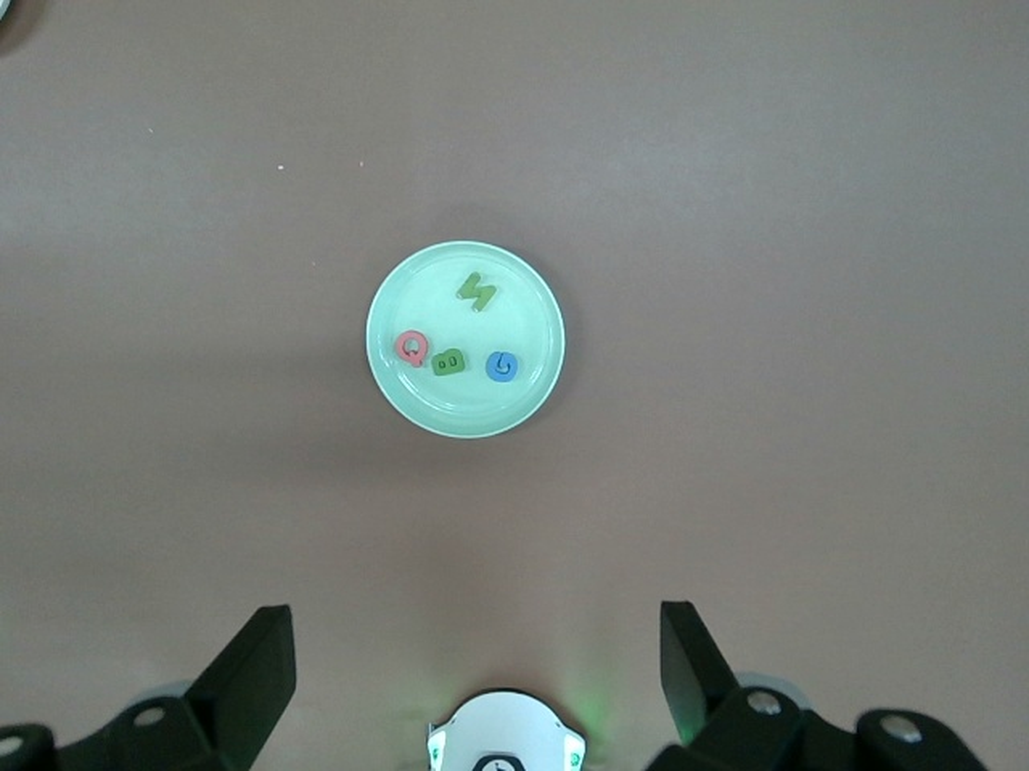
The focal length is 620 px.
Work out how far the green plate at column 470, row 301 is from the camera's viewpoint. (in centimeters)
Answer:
63.2 cm
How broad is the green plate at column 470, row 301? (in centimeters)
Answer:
19.7 cm
